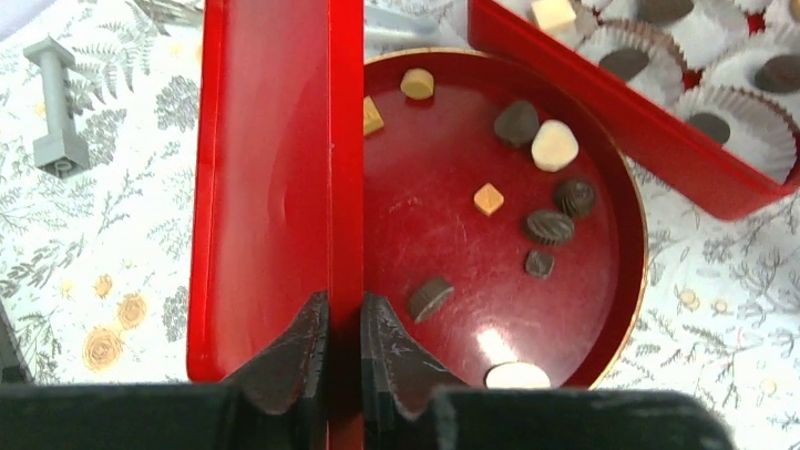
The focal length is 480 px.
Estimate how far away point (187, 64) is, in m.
0.45
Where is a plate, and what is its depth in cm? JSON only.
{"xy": [553, 323], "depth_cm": 33.3}
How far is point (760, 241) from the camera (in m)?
0.32
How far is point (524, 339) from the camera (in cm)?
33.6
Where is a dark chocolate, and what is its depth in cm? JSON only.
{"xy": [791, 73], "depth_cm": 32.1}
